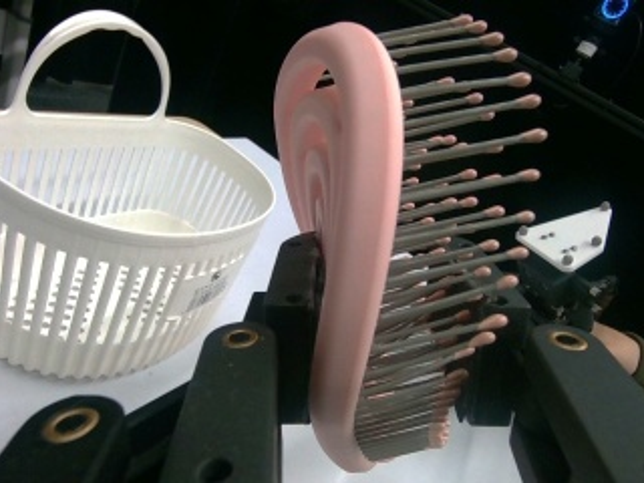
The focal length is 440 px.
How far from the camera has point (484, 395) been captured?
3.15 inches

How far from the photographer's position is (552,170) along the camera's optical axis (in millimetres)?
1161

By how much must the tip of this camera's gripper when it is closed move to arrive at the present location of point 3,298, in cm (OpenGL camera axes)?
(-15.4, -1.8, -8.3)

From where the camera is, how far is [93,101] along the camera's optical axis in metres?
2.108

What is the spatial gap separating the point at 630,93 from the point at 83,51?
85.65 inches

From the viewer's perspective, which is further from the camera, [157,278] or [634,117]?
[634,117]

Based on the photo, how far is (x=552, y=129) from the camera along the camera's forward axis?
113.7 centimetres

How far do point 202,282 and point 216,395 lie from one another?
17.5 centimetres

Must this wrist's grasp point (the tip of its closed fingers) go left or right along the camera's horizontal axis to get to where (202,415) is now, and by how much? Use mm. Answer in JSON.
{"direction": "left", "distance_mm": 29}

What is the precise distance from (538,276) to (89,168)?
1.028 ft

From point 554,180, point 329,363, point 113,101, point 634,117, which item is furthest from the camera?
point 113,101

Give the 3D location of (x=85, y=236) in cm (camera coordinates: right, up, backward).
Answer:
(-9.3, 0.2, -17.5)

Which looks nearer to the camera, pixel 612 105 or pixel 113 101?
pixel 612 105

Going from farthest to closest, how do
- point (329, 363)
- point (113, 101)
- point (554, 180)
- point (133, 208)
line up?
point (113, 101), point (554, 180), point (133, 208), point (329, 363)

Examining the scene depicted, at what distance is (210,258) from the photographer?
0.711ft

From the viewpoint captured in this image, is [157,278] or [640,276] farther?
[640,276]

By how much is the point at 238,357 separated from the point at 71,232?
5.42 inches

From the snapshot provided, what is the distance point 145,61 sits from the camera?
1.501 metres

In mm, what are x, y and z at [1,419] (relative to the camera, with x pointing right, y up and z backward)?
(-142, -79, -198)

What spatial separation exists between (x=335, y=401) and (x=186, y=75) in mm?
1637

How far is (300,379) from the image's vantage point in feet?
0.254

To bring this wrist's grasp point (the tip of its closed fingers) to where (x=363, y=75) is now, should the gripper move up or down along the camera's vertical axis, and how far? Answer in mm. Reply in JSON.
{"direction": "up", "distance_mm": 31}

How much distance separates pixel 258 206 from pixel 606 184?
3.718 feet

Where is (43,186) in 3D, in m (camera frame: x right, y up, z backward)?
(-0.154, 0.031, -0.246)

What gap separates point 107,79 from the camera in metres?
2.237

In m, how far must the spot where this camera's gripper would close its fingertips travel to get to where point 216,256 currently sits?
0.126

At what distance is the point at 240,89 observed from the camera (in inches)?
60.23
